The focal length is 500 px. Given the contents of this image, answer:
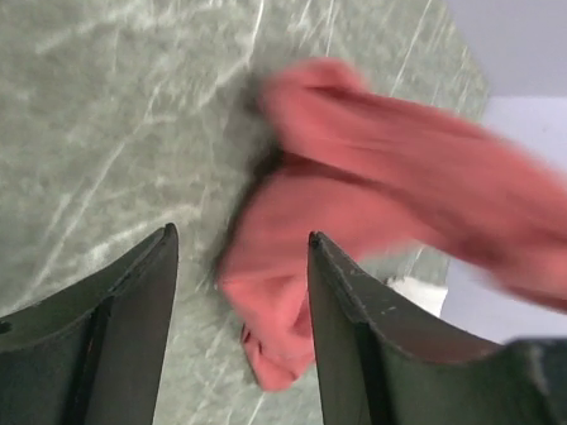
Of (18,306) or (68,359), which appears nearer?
(68,359)

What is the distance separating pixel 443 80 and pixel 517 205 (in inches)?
19.25

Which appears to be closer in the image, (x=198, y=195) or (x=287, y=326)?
(x=198, y=195)

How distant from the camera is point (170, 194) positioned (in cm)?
35.8

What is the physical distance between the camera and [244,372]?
0.467 metres

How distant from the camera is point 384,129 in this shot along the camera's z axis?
1.098 ft

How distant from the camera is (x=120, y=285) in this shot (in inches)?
3.85

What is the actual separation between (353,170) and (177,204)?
0.429 feet

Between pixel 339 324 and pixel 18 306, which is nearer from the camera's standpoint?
pixel 339 324

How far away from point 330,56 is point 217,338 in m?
0.292

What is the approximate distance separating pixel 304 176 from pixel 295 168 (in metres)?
0.013

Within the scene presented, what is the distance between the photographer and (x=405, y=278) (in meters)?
0.723

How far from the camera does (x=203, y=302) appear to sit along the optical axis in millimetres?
406

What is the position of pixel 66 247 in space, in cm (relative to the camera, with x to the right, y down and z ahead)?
(-13.3, 2.1, 29.9)

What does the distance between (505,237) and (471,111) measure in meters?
0.619

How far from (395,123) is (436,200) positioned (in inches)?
2.28

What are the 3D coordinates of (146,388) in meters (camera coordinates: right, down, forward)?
(-0.031, 0.040, 0.114)

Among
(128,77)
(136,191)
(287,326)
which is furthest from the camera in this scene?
(287,326)

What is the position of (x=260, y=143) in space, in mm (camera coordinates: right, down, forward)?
(-21, -60, 429)

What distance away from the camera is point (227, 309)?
1.414 ft

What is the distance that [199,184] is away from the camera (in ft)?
1.242

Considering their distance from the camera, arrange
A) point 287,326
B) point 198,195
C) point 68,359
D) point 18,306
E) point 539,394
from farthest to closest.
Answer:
point 287,326 → point 198,195 → point 18,306 → point 68,359 → point 539,394

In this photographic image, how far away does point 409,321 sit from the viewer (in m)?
0.085
